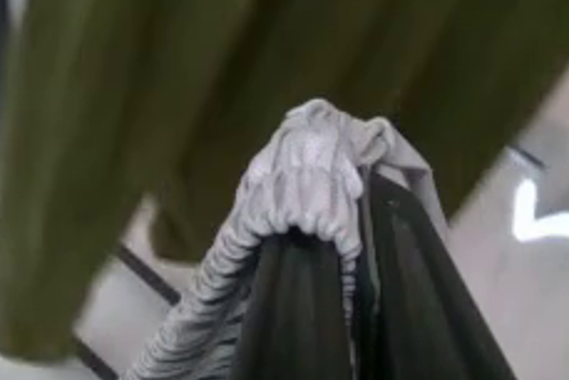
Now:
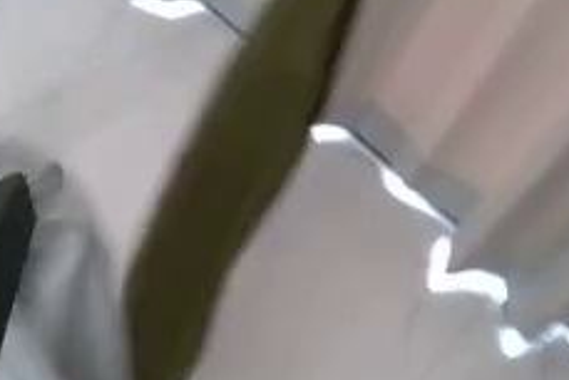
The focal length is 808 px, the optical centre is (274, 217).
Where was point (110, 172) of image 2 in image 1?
hidden
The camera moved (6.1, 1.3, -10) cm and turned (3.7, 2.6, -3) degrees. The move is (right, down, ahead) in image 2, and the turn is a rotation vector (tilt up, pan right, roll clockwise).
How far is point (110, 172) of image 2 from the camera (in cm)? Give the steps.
Match in image 1: hidden, so can't triangulate
Estimated depth ≈ 135.9 cm
